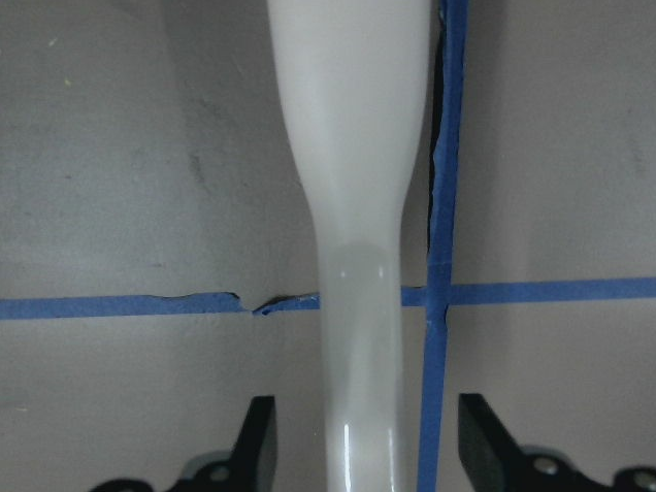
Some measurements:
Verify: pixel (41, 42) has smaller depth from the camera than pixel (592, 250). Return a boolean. true
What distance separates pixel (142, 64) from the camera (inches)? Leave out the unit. 6.5
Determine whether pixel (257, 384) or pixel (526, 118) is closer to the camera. pixel (526, 118)
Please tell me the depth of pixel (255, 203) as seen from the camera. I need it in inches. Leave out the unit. 7.3
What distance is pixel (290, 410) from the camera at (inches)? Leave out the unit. 9.1
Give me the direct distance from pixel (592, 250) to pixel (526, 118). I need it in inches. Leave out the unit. 2.5
